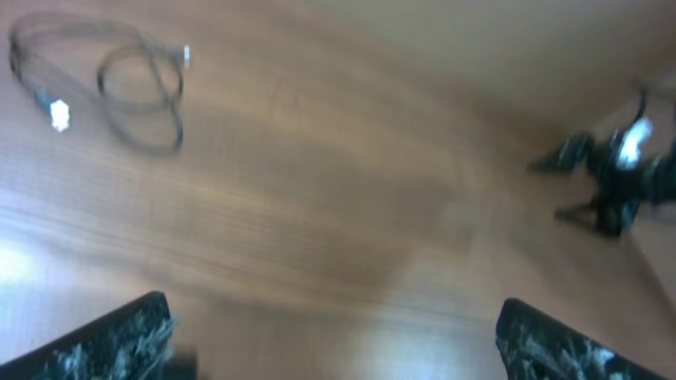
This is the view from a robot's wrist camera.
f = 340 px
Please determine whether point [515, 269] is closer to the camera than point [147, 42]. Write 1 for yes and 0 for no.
0
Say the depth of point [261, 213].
Somewhere near 0.411 m.
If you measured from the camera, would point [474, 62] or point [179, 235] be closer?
point [179, 235]
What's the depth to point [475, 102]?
About 0.840 m.
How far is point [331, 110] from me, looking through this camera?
It's roughly 0.574 m from the lens.
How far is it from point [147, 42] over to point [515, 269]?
I get 0.664 m.
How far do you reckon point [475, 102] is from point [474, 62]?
Roughly 0.103 m in a straight line.
